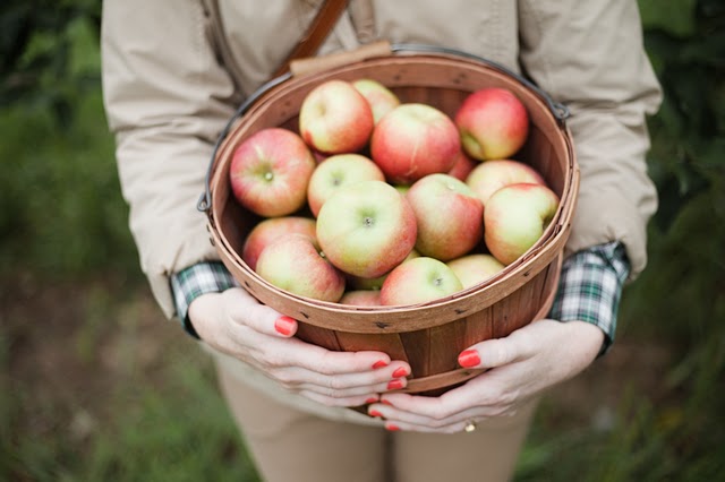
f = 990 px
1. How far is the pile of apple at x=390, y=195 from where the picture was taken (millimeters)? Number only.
769
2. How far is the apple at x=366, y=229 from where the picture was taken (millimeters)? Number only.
755
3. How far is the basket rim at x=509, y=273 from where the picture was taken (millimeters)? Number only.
701
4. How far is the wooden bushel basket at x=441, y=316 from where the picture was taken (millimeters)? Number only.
696
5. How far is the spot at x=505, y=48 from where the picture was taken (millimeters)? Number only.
844
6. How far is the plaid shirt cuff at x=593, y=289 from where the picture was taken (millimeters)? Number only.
800
